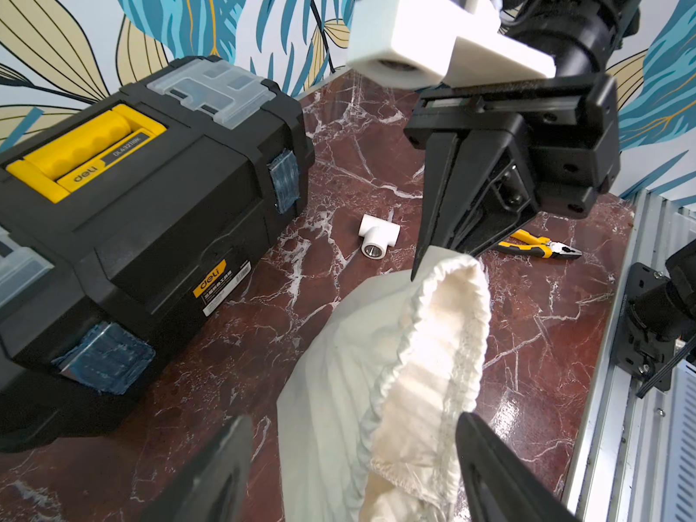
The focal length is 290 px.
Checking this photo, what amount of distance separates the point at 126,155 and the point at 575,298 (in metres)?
0.623

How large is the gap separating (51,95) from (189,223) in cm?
29.3

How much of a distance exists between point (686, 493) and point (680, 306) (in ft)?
0.677

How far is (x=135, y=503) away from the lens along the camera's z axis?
298mm

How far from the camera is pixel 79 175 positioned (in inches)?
10.78

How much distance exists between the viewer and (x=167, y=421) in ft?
1.100

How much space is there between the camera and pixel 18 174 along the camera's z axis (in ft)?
0.876

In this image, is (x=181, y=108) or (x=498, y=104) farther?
(x=181, y=108)

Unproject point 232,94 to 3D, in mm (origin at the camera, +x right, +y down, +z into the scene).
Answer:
(-137, -186, 350)

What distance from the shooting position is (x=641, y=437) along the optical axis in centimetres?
35.9

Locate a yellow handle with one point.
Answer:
[80,146]

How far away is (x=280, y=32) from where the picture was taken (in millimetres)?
596

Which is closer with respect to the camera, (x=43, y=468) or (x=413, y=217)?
(x=43, y=468)

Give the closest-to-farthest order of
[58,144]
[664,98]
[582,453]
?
[58,144], [582,453], [664,98]

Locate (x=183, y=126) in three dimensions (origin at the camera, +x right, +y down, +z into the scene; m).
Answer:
(-0.177, -0.135, 0.317)

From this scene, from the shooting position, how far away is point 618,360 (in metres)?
0.401

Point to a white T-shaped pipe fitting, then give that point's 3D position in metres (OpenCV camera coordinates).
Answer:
(379,235), at (0.048, -0.037, 0.448)

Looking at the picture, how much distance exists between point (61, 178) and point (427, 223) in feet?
1.144

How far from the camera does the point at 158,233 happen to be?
26.2cm
